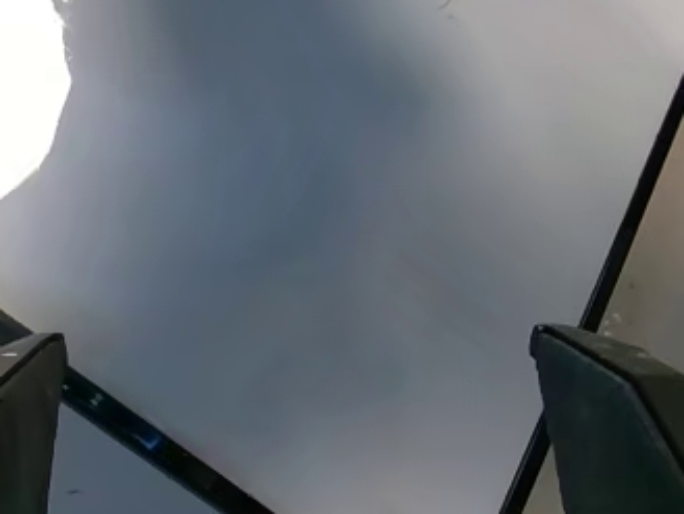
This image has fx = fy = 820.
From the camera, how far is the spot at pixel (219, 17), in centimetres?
approx. 18 centimetres

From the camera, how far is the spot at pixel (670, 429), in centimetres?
approx. 9 centimetres

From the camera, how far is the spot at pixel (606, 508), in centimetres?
approx. 10 centimetres

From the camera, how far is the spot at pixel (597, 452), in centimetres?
approx. 10 centimetres

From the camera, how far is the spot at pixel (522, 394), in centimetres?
approx. 19 centimetres

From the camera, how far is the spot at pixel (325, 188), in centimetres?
approx. 18 centimetres

